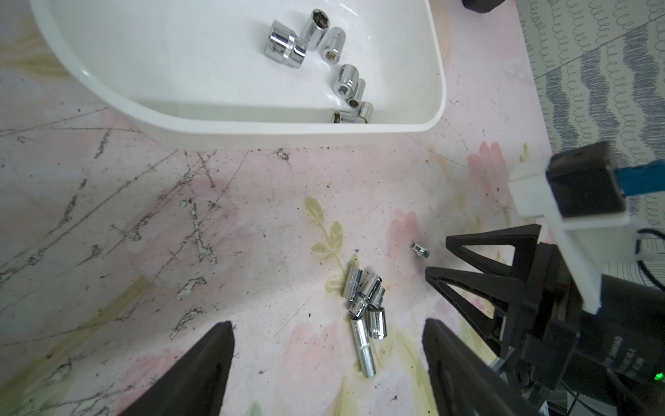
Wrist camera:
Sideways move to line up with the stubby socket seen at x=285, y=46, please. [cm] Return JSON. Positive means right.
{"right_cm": -3.6}
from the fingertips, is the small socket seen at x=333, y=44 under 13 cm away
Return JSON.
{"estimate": false}
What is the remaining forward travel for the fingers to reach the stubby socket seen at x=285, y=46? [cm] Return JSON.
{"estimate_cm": 16.6}
